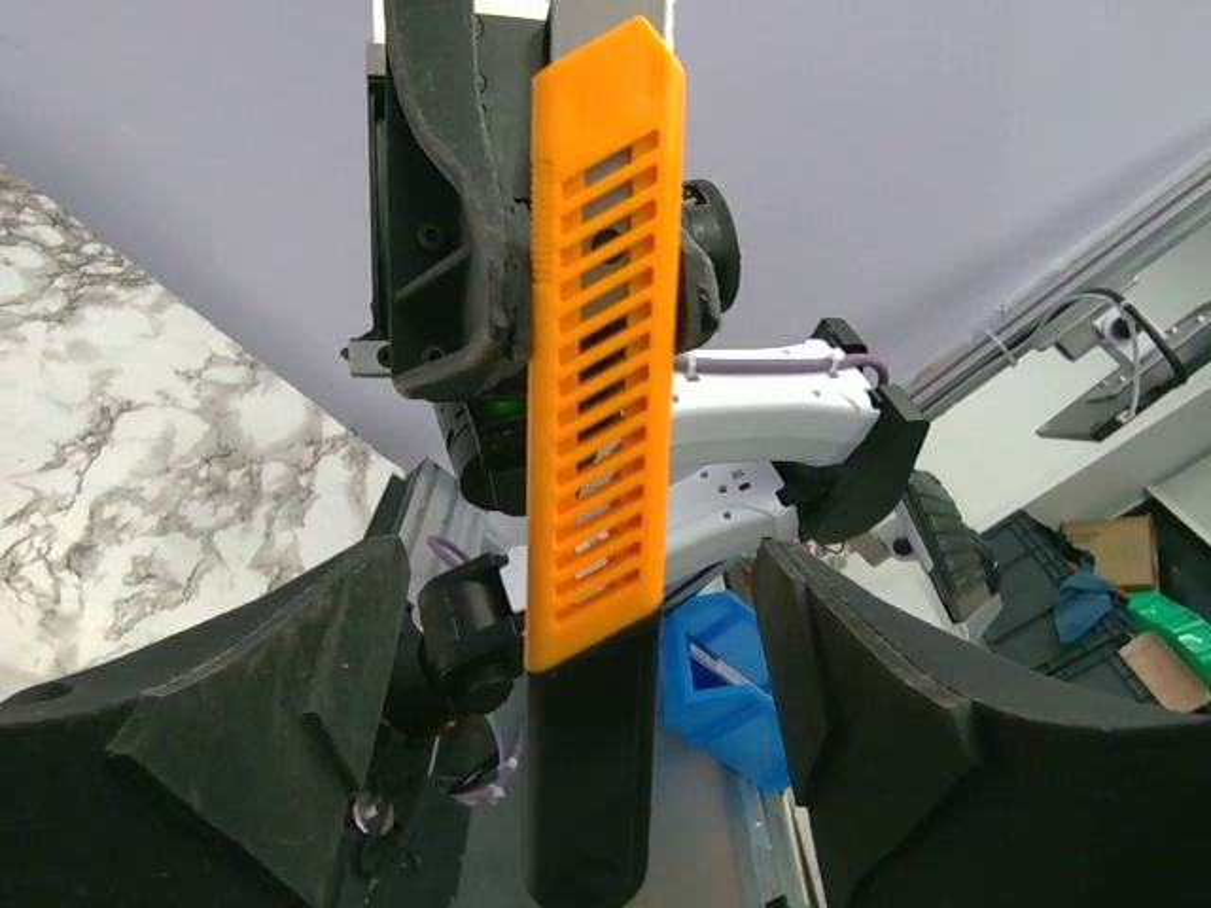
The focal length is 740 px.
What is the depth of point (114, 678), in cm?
7.7
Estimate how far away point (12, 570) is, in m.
0.41
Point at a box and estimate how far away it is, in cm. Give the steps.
Position in the image: (1121, 543)
Opposite edges: (1108, 521), (1115, 583)
Size in the image = sqrt((1115 - 1108)**2 + (583 - 521)**2) = 62 px
Real size ~ 23.7 cm
Depth = focal length * real size / size in the image = 740 * 23.7 / 62 = 282.9 cm
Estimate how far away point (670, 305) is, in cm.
11.6
